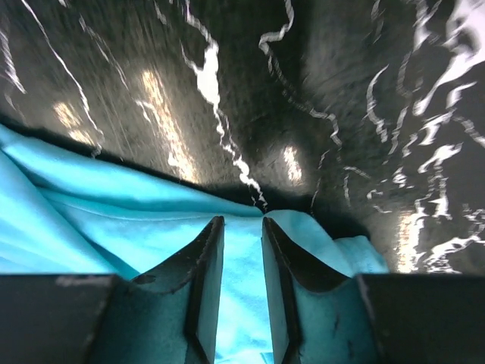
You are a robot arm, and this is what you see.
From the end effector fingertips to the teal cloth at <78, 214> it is 0.100 meters.
